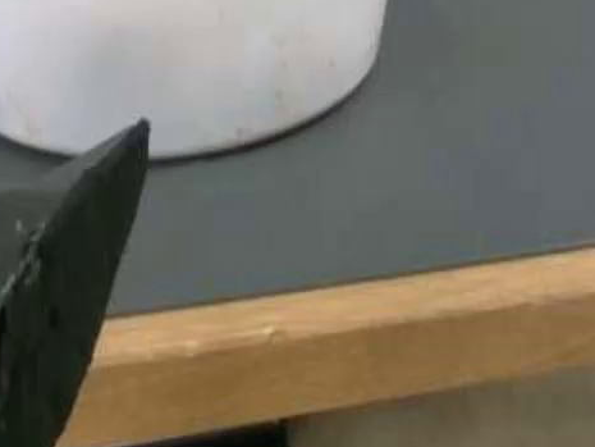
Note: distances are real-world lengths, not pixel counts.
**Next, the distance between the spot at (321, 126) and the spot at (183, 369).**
0.102 metres

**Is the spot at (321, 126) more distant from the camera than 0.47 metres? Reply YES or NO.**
NO

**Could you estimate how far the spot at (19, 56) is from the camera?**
0.212 metres

